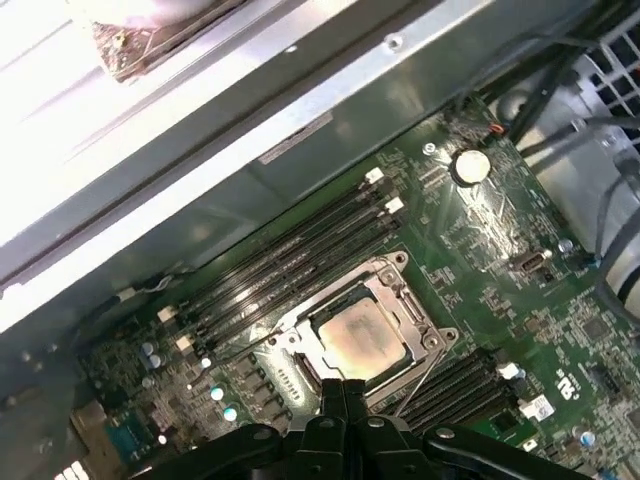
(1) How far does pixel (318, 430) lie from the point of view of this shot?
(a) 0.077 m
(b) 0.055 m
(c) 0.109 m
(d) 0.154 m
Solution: (c) 0.109 m
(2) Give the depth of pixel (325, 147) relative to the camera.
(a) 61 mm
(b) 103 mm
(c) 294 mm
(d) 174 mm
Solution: (d) 174 mm
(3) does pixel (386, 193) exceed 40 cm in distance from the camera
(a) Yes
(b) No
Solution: (b) No
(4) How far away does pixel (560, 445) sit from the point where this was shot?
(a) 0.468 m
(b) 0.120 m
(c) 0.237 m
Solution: (c) 0.237 m
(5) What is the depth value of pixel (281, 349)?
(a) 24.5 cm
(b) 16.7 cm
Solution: (a) 24.5 cm
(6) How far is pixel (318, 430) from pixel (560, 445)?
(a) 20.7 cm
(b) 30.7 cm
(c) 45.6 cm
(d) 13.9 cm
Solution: (a) 20.7 cm
